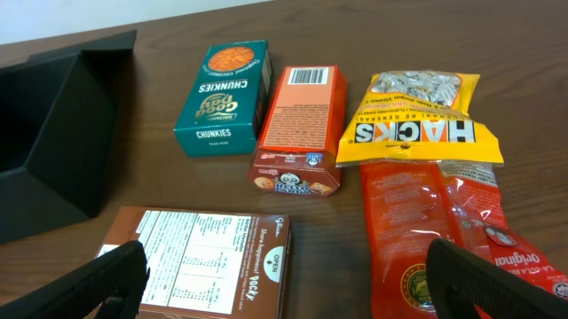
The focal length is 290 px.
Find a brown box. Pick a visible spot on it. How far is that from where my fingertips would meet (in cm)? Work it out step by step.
Where the fingertips would meet: pixel (280, 263), depth: about 9.5 cm
Brown box: pixel (293, 167), depth: about 23.3 cm
Ahead = object depth - fingertip depth = 23.3 - 9.5 = 13.8 cm
Right of the fingertips: about 1.0 cm
Down from the fingertips: about -2.7 cm
Distance = sqrt(ahead^2 + right^2 + down^2) = sqrt(13.8^2 + 1.0^2 + (-2.7)^2) = 14.1 cm
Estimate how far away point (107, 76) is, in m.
0.445
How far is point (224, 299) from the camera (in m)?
0.190
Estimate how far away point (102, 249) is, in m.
0.227
